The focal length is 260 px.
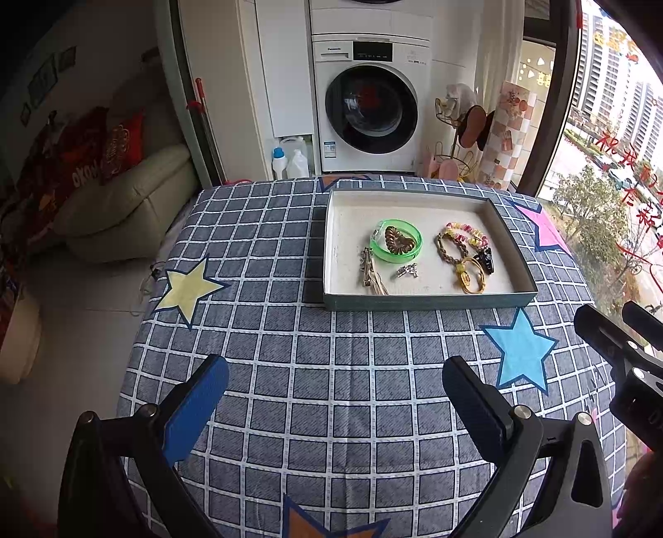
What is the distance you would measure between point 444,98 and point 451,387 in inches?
59.69

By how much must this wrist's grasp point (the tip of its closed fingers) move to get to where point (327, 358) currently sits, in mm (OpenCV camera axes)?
(-7, 47, 139)

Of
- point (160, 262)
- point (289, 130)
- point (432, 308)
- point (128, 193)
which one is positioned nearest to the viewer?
point (432, 308)

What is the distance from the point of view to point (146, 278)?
1.05 m

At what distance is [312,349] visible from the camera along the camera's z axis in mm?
277

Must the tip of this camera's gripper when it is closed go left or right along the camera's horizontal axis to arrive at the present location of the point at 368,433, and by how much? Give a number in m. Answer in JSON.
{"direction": "right", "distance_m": 0.034}

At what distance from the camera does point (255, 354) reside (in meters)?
0.27

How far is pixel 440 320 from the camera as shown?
0.953 feet

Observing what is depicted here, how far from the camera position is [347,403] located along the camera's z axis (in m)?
0.24

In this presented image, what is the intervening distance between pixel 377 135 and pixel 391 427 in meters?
1.30

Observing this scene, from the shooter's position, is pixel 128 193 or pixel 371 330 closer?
pixel 371 330

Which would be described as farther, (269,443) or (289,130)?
(289,130)

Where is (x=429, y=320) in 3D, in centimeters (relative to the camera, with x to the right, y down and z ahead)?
(11.4, 4.5, 29.1)

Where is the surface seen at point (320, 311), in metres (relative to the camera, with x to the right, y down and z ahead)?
(-0.017, 0.034, 0.307)

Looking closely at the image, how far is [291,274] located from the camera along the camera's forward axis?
341 millimetres

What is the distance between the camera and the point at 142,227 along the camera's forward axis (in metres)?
0.86

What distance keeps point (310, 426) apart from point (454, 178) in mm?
1378

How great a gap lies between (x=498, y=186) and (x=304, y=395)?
1.20 m

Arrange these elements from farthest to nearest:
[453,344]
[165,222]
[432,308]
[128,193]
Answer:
[165,222], [128,193], [432,308], [453,344]

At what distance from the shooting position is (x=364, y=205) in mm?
418

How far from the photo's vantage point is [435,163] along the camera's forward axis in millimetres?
1203

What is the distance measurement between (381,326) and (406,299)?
0.04 metres

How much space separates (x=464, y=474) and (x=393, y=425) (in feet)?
0.33

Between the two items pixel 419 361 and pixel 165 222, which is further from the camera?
pixel 165 222

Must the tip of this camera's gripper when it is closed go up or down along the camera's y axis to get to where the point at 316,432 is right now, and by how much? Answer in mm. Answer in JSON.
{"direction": "down", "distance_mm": 114}

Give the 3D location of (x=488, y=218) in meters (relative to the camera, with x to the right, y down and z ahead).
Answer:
(0.279, -0.117, 0.392)

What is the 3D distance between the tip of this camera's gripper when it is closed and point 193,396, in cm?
7.6
